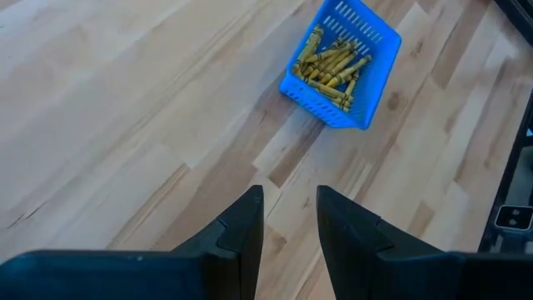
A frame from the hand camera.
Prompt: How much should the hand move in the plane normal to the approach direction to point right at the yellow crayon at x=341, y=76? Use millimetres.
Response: 85 millimeters right, 29 millimeters up.

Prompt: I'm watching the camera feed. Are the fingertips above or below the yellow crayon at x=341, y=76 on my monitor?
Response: Below.

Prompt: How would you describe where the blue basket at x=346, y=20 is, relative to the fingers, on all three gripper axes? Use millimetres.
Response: 93 millimeters right, 98 millimeters up, 298 millimeters forward.

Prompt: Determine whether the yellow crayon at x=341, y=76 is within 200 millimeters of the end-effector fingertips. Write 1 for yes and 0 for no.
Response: 0

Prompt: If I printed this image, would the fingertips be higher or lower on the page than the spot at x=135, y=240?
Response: Higher.

